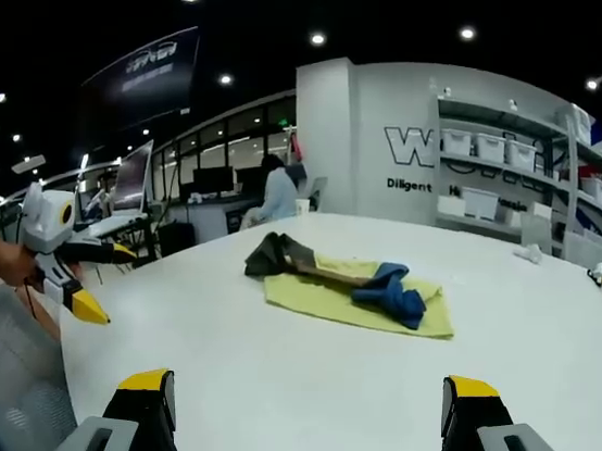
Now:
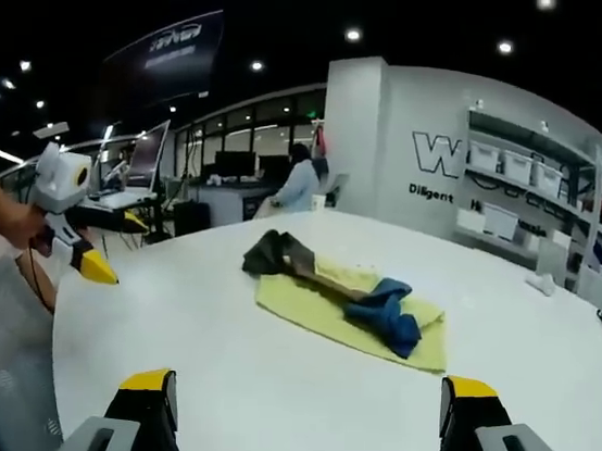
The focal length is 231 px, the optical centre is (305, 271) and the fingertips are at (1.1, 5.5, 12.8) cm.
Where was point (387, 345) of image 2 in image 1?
[396, 320]
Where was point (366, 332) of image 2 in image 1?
[375, 312]
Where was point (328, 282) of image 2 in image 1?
[331, 274]
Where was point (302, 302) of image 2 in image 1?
[309, 295]
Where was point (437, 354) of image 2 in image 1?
[443, 323]
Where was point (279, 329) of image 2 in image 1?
[291, 321]
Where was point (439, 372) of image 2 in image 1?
[448, 337]
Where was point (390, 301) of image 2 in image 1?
[392, 282]
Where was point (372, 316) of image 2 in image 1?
[378, 298]
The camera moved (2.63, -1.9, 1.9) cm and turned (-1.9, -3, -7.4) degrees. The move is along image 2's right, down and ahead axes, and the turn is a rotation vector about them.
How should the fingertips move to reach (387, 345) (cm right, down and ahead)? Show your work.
In image 1: (396, 320)
Lens distortion: small
Corrected for the turn = (396, 320) rotated by (1.9, 3, 7.4) degrees = (403, 325)
Shift in y = 325 - 345 = -20 px
Pixels from centre = 325 - 271 = 54 px
Depth = (focal length · move down - pixels from centre · move ahead) / shift = (231 · (-1.9) - 54 · 1.9) / (-20) = (-438.9 - 102.6) / (-20) = -541.5 / (-20) = 27.1 cm
Right of the camera ≈ 10.5 cm
Down from the camera ≈ 9.4 cm
Offset = (right, down, depth) - fingertips = (10.5, 9.4, 27.1) - (1.1, 5.5, 12.8) = (9.4, 3.9, 14.3) cm
Between the fingers? no
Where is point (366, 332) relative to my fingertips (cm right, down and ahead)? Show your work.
In image 1: (375, 312)
Lens distortion: small
Corrected for the turn = (375, 312) rotated by (1.9, 3, 7.4) degrees = (382, 314)
Shift in y = 314 - 332 = -18 px
Pixels from centre = 314 - 271 = 43 px
Depth = (focal length · move down - pixels from centre · move ahead) / shift = (231 · (-1.9) - 43 · 1.9) / (-18) = (-438.9 - 81.7) / (-18) = -520.6 / (-18) = 28.9 cm
Right of the camera ≈ 8.1 cm
Down from the camera ≈ 8.0 cm
Offset = (right, down, depth) - fingertips = (8.1, 8.0, 28.9) - (1.1, 5.5, 12.8) = (7.0, 2.5, 16.1) cm
Between the fingers? no
